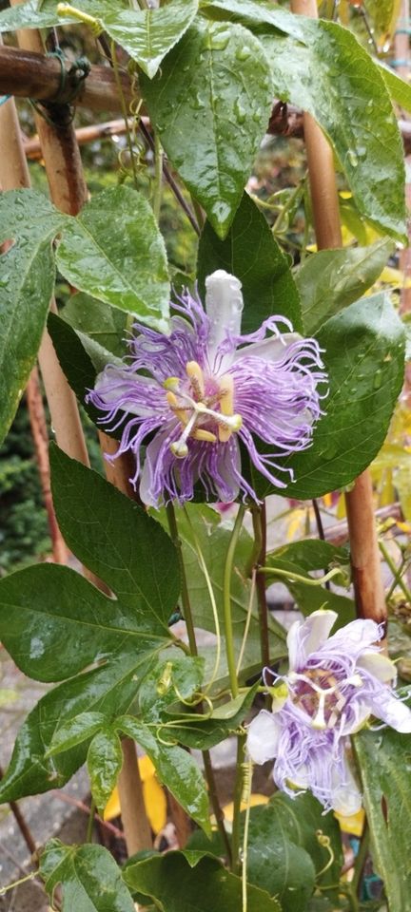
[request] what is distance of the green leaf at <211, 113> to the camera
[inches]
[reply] The depth of the green leaf at <211, 113> is 11.3 inches.
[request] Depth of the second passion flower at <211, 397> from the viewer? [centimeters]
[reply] The second passion flower at <211, 397> lies at roughly 33.0 centimeters from the camera.
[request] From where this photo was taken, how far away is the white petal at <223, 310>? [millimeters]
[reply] The white petal at <223, 310> sits 325 millimeters from the camera.
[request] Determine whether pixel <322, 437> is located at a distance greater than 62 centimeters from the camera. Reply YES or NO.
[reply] NO
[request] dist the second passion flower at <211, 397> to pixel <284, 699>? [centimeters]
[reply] The second passion flower at <211, 397> and pixel <284, 699> sit about 10.2 centimeters from each other.
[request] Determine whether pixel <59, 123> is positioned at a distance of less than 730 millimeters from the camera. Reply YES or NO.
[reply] YES
